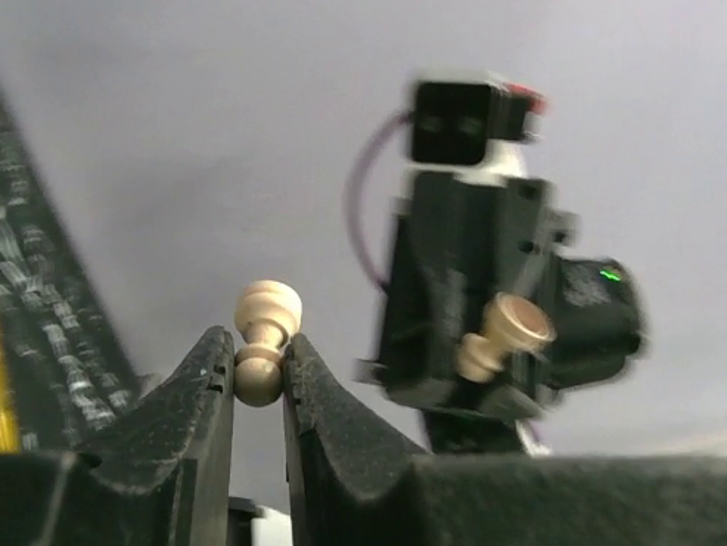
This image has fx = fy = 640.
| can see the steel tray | no |
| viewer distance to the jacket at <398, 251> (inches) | not in frame |
| tan chessman (x, y) | <263, 328> |
| the spot at <52, 58> distance from viewpoint (inches) | 24.3 |
